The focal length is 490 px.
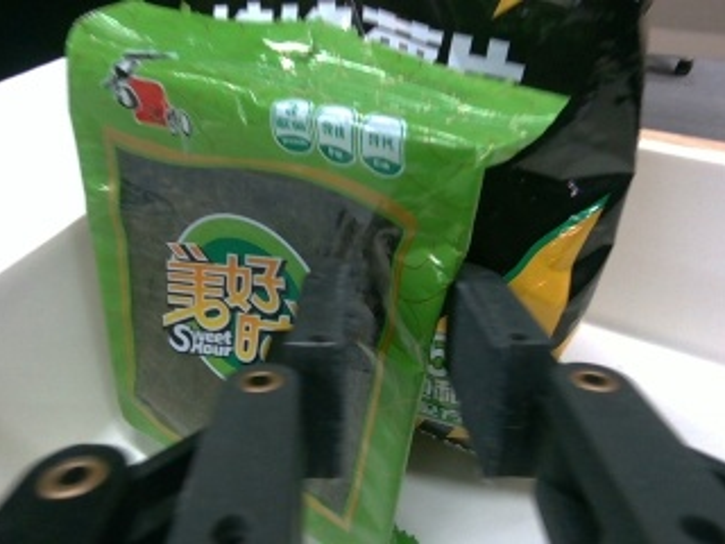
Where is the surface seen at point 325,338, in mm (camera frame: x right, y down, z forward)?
(-6, 10, 74)

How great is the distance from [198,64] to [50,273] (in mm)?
87

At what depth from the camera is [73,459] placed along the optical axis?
0.060 metres

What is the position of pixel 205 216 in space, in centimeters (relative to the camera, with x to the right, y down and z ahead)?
(-3.8, -1.3, 11.8)

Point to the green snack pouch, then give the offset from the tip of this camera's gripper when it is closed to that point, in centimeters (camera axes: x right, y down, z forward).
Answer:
(252,239), offset (-3.4, -1.4, 0.4)

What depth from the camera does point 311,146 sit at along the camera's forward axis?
9.9cm

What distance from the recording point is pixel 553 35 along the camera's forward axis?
10.7 centimetres

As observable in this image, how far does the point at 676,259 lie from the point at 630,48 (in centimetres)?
10.1

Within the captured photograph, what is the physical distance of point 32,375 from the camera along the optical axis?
150 mm

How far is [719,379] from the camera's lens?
0.609ft

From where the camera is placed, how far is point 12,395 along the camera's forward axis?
0.145 meters

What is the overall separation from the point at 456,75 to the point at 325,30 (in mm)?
28

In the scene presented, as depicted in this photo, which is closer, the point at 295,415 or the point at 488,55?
the point at 295,415

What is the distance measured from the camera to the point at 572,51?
108 millimetres

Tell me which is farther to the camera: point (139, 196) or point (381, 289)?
point (139, 196)

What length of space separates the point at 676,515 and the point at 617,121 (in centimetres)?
9.5

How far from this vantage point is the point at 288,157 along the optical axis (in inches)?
3.99
